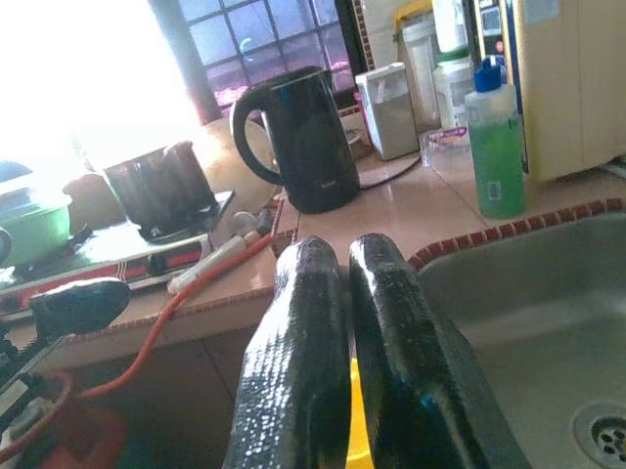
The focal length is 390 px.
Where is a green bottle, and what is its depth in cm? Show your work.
Position in the image: (492, 105)
Opposite edges: (485, 61), (506, 217)
Apparent size = sqrt((506 - 485)^2 + (217 - 61)^2) = 157 px
Actual size ≈ 20.1 cm
Distance from the camera = focal length * actual size / apparent size = 390 * 20.1 / 157 = 49.9 cm
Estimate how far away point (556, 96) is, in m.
0.496
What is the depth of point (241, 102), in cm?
70.6
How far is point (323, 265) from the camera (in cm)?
8.0
